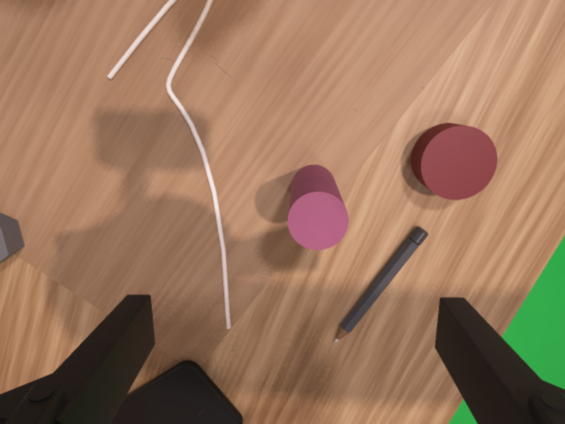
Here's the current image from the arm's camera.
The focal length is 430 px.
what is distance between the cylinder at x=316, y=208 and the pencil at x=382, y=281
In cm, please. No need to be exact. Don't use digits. eleven centimetres
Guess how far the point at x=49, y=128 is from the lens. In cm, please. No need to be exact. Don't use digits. twenty-seven centimetres
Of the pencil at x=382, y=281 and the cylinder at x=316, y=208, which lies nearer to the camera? the cylinder
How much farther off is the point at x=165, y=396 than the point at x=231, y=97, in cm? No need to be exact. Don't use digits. five centimetres
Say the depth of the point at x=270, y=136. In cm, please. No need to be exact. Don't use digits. twenty-six centimetres
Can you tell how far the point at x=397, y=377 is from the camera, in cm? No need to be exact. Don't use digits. thirty-one centimetres
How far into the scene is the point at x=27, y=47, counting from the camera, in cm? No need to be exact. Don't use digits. twenty-six centimetres
